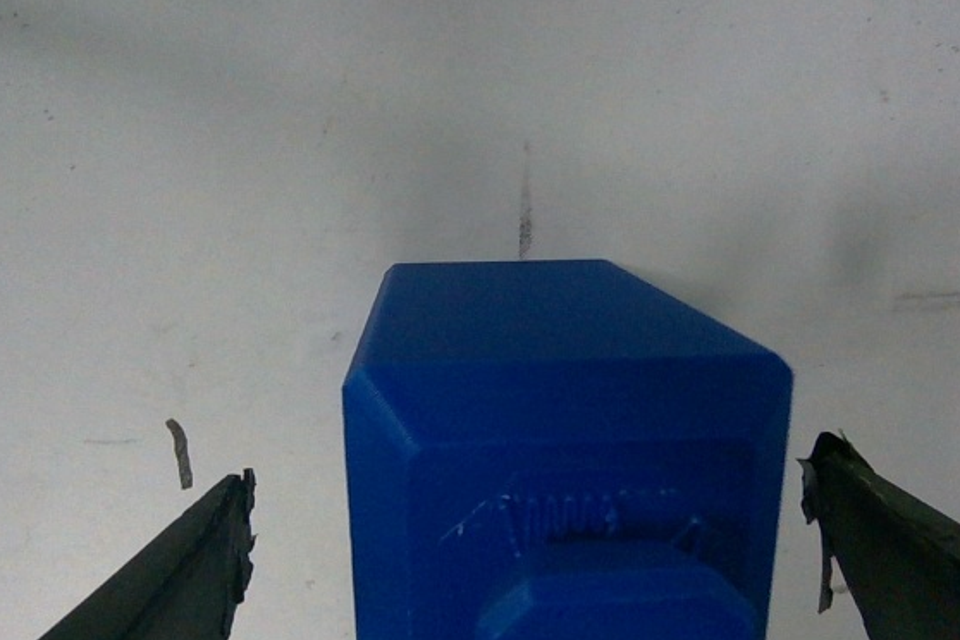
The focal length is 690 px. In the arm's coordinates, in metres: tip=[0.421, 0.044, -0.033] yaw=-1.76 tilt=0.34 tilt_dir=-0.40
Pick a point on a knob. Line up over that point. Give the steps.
Knob: pixel (620, 627)
Going straight down, the gripper lands at: (501, 478)
Offset right in the image ≈ 0.003 m
Offset up in the image ≈ 0.005 m (measured in the arm's xy plane; from this camera angle, the point appears below the landing spot)
Image right, in the arm's axes = (cos(yaw), sin(yaw)) = (cos(-1.76), sin(-1.76)) = (-0.188, -0.982)
Image up, in the arm's axes = (-sin(yaw), cos(yaw)) = (0.982, -0.188)
Move = offset right × image right + offset up × image up = 0.003 × (-0.188, -0.982) + 0.005 × (0.982, -0.188) = (0.004, -0.004) m
New position = tip + move = (0.421, 0.044) + (0.004, -0.004) = (0.425, 0.040) m
Distance to move = √(0.004² + (-0.004)²) = 0.006 m
Lined up before moving (within 0.02 m)? 0.006 < 0.02, so yes
